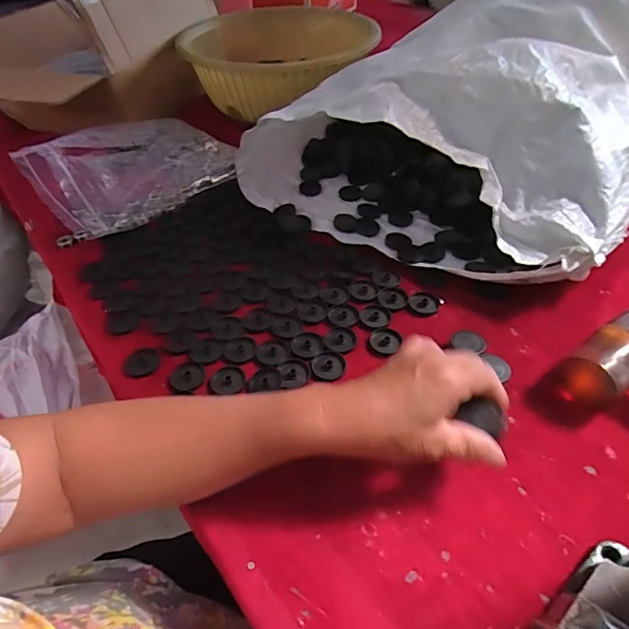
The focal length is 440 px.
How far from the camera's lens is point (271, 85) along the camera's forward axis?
2.231 feet

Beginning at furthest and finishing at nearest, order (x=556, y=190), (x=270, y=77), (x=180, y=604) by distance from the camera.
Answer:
(x=270, y=77) > (x=556, y=190) > (x=180, y=604)

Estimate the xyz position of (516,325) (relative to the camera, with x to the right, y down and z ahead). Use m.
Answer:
(0.209, 0.012, 0.458)

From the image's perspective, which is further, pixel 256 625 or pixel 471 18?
pixel 471 18

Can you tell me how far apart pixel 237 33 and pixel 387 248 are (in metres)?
0.645

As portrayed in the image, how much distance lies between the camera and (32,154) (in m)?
0.638

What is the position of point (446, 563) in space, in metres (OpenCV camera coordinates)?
(0.094, 0.178, 0.316)

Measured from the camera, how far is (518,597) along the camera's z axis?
299 mm

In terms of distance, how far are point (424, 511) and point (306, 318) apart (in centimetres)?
22.0

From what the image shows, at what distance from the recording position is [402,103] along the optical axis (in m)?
0.475

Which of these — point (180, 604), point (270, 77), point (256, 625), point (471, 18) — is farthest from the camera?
point (270, 77)

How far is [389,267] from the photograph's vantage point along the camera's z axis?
52.1 centimetres

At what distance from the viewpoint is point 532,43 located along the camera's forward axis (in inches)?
19.92

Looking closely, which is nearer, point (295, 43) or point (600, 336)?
point (600, 336)

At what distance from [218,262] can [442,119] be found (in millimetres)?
310

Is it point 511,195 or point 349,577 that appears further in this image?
point 511,195

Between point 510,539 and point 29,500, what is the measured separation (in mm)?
335

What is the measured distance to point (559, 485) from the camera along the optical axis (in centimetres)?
35.0

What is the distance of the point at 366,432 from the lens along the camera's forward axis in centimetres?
28.7

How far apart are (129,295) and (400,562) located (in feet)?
1.274

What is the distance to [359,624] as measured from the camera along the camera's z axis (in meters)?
0.291

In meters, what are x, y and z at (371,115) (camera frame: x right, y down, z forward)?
(0.058, -0.202, 0.445)

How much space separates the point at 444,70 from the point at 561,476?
40.9cm
